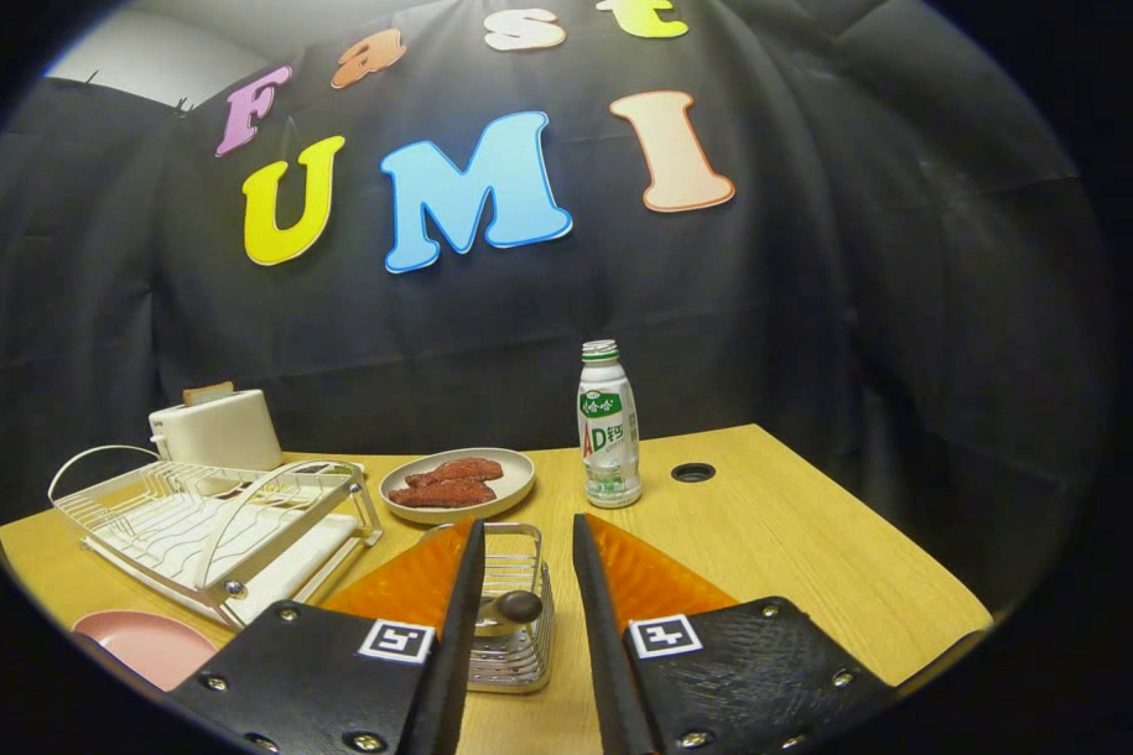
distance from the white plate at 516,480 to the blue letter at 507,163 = 23.3 in
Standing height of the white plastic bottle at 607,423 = 7.7 in
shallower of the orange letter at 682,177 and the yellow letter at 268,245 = the orange letter
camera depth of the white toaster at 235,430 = 20.7 in
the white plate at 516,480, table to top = 1.3 in
